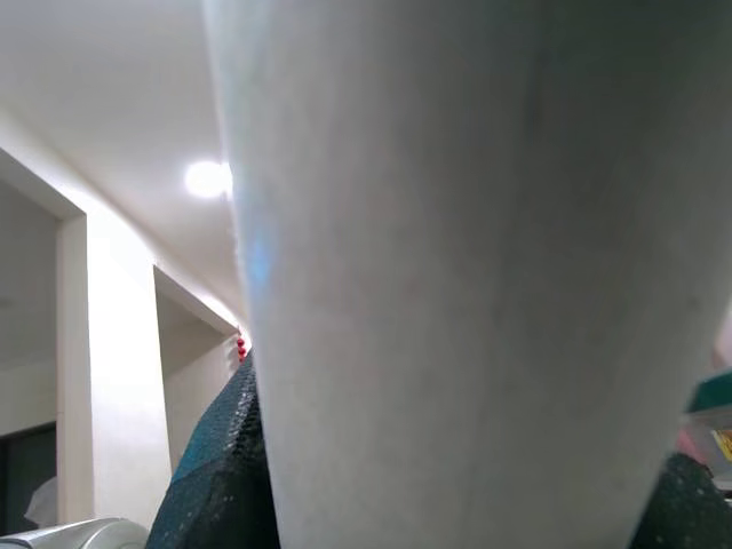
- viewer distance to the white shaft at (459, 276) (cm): 5
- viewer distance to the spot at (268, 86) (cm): 6
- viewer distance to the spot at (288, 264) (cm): 6
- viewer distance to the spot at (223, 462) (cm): 6
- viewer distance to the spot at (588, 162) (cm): 5
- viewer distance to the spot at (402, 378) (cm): 5
